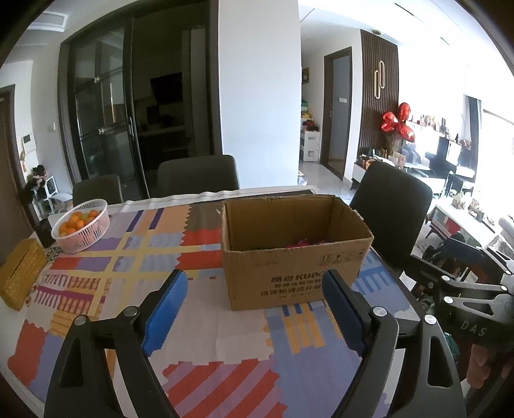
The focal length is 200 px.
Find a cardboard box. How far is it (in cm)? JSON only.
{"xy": [265, 273], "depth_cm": 27.4}
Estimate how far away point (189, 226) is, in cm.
56.4
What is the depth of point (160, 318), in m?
0.080
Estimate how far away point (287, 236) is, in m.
0.422
